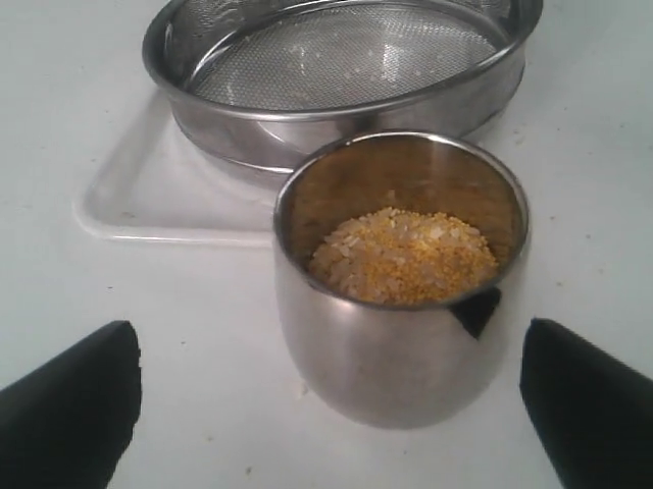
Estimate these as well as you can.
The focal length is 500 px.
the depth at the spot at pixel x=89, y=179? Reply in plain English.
The spot at pixel x=89, y=179 is at a depth of 267 millimeters.
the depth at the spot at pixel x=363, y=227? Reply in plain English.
The spot at pixel x=363, y=227 is at a depth of 169 millimeters.
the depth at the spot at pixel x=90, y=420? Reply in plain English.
The spot at pixel x=90, y=420 is at a depth of 97 millimeters.
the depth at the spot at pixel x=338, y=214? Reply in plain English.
The spot at pixel x=338, y=214 is at a depth of 167 millimeters.
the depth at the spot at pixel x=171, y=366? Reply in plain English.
The spot at pixel x=171, y=366 is at a depth of 190 millimeters.
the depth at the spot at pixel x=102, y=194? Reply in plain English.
The spot at pixel x=102, y=194 is at a depth of 249 millimeters.
